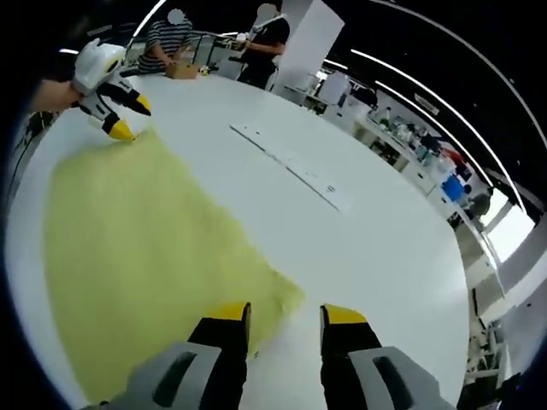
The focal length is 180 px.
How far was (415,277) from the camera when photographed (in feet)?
0.76

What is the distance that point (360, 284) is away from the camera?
0.19 meters

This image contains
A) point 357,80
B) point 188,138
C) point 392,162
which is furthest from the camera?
point 357,80

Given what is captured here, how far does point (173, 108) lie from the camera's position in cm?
34.2

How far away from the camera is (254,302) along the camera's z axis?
12.8 centimetres

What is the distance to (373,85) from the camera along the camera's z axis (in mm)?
4147

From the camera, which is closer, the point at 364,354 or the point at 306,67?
the point at 364,354

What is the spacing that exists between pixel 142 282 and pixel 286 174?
0.24 meters

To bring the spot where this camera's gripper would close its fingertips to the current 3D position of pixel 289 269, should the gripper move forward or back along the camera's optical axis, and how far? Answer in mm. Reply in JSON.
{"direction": "forward", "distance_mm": 41}

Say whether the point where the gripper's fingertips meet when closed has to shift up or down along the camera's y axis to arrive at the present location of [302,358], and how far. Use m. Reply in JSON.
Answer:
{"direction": "down", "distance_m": 0.054}

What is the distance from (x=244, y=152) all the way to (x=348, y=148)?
0.41m

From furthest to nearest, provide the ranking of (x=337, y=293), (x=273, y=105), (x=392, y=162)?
1. (x=392, y=162)
2. (x=273, y=105)
3. (x=337, y=293)

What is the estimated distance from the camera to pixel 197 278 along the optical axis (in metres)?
0.12

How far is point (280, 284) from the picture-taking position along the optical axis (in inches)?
5.79

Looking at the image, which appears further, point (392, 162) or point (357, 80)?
point (357, 80)

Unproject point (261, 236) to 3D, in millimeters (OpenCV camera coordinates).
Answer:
(-21, 16, 184)

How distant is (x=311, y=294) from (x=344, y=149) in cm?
49.2

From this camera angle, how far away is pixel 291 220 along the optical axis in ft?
0.71

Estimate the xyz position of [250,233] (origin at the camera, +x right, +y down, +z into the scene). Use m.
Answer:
(-0.032, 0.013, 0.182)

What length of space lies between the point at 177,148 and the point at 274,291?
252 millimetres

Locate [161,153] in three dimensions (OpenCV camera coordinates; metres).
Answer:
(-0.177, -0.099, 0.208)

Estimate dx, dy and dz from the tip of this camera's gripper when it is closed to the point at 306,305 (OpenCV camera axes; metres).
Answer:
(0.010, 0.020, 0.021)

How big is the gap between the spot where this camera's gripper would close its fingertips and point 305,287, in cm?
3.6

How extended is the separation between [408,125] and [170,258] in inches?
243.10

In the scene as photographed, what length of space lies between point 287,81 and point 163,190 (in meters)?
2.70

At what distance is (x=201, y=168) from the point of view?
220 millimetres

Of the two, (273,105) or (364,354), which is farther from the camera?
(273,105)
